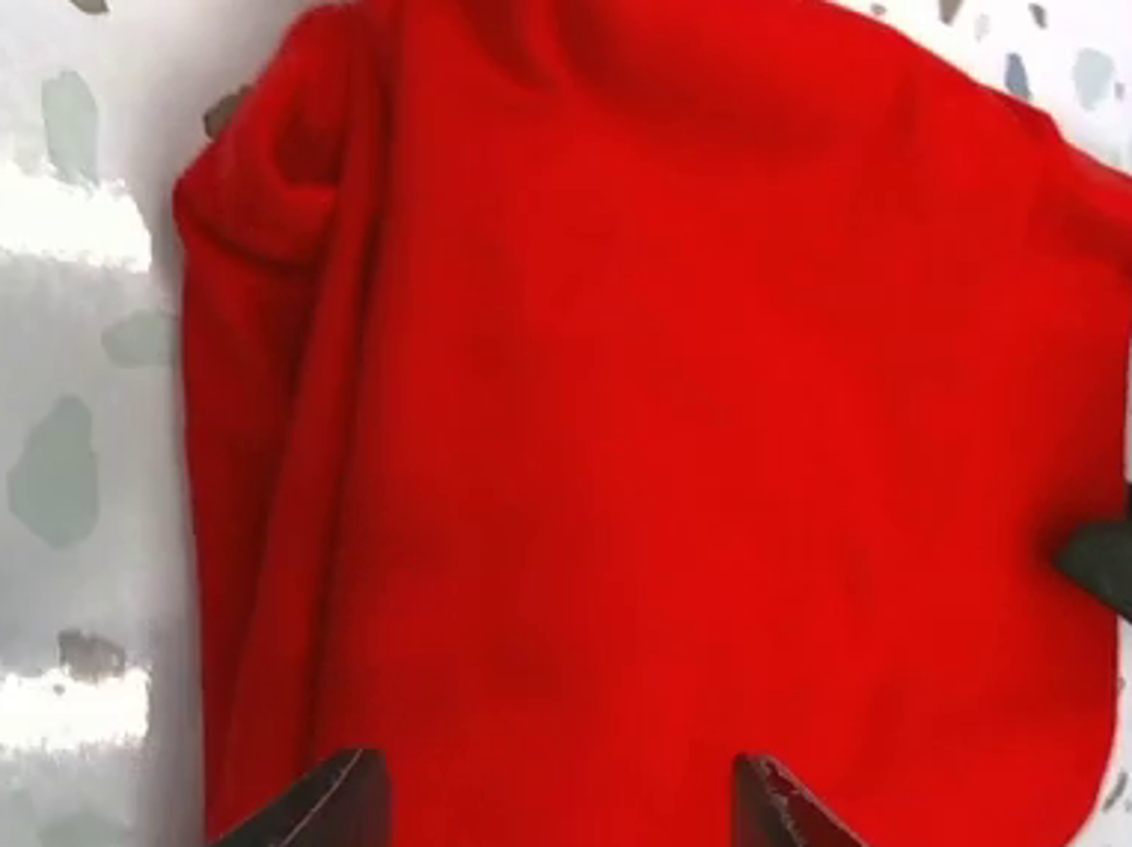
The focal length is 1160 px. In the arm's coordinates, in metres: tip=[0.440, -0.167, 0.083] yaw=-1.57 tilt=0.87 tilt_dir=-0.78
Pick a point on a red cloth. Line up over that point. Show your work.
Red cloth: at (655, 340)
Going straight down, the gripper lands at: (373, 674)
Error right in the image: about 0.056 m
Error up in the image: about 0.050 m
Image right, in the arm's axes = (cos(yaw), sin(yaw)) = (cos(-1.57), sin(-1.57)) = (0.001, -1.000)
Image up, in the arm's axes = (-sin(yaw), cos(yaw)) = (1.000, 0.001)
Move = error right * image right + error up * image up = 0.056 * (0.001, -1.000) + 0.050 * (1.000, 0.001) = (0.050, -0.056) m
Goal = tip + move = (0.440, -0.167) + (0.050, -0.056) = (0.490, -0.223) m
Length of the move = sqrt(0.050^2 + (-0.056)^2) = 0.075 m
Already lined up (within 0.02 m)? 0.075 >= 0.02, so no
